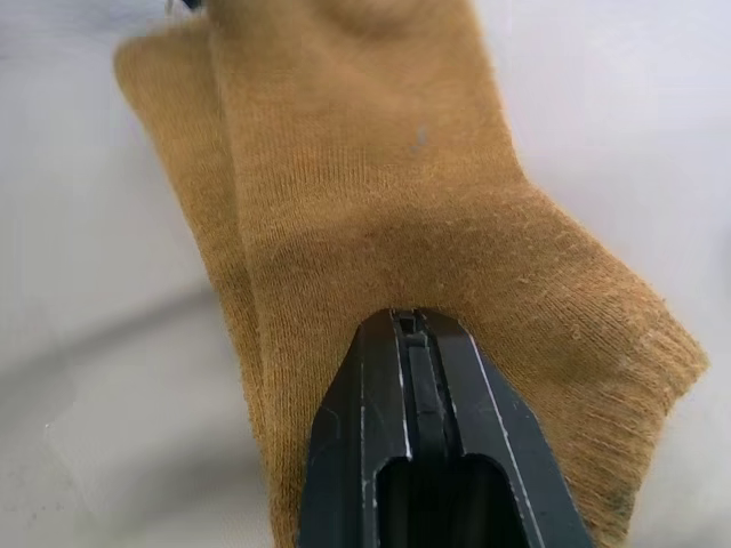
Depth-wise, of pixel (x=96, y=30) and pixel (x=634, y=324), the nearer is pixel (x=634, y=324).
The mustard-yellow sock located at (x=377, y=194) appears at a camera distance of 10 cm.
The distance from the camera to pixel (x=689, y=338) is 9 cm.
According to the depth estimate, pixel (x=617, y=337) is 9 cm from the camera.
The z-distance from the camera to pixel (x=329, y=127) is 11 cm.
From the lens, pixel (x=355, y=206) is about 10 cm away.
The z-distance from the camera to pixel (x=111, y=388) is 9 cm.
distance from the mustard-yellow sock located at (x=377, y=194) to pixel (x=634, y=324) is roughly 6 cm
